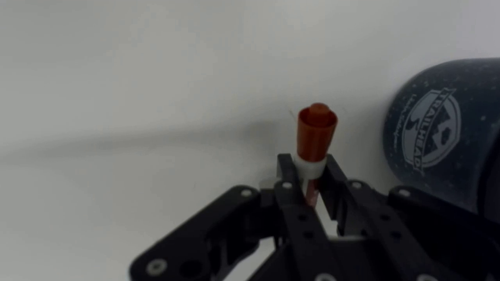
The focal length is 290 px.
the orange cap width: 16 mm
camera-to-orange cap distance: 130 mm
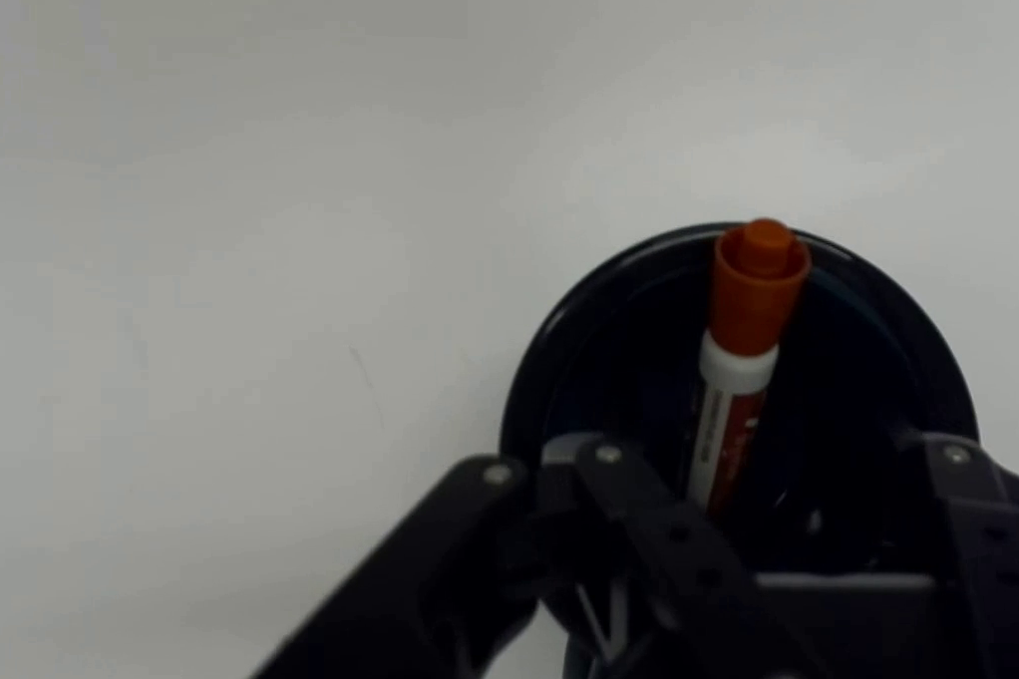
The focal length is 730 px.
camera-to-orange cap distance: 133 mm
